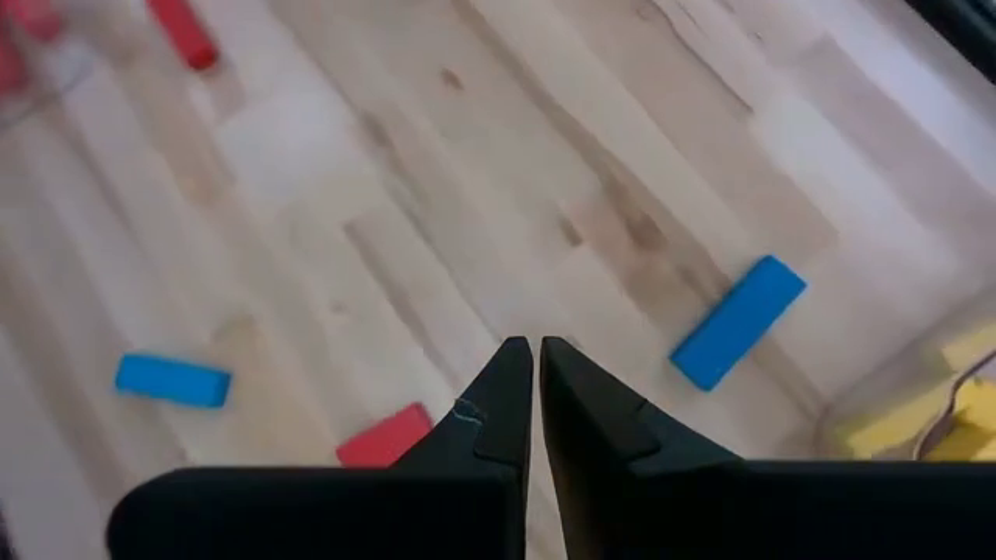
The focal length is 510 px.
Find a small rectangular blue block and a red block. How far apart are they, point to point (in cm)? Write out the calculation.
Small rectangular blue block: at (735, 325), depth ≈ 30.7 cm
Red block: at (382, 444), depth ≈ 32.1 cm
Gap in the image plane ≈ 23.2 cm
Depth gap = 32.1 − 30.7 = 1.4 cm
Straight-line distance = √(gap in the image plane² + depth gap²) = √(23.2² + 1.4²) = 23.2 cm
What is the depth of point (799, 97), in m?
0.339
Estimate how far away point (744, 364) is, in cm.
31.7
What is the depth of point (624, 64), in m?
0.356
